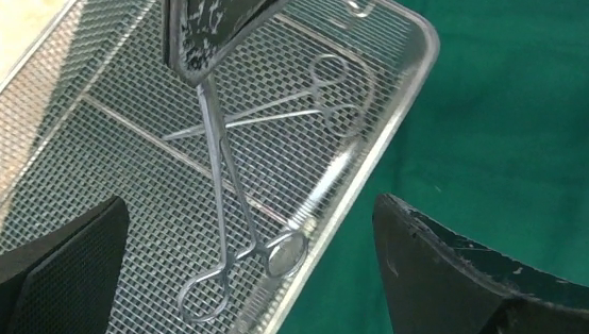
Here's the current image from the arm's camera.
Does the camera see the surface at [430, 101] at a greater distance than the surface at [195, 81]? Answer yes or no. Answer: yes
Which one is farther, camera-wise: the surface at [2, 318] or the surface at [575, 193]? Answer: surface at [575, 193]
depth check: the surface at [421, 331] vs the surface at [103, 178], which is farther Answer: surface at [103, 178]
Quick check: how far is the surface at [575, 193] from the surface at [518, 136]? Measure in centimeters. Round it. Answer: 6
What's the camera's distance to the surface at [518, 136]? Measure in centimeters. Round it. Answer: 39
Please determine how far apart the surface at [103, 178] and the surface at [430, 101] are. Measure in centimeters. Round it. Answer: 28
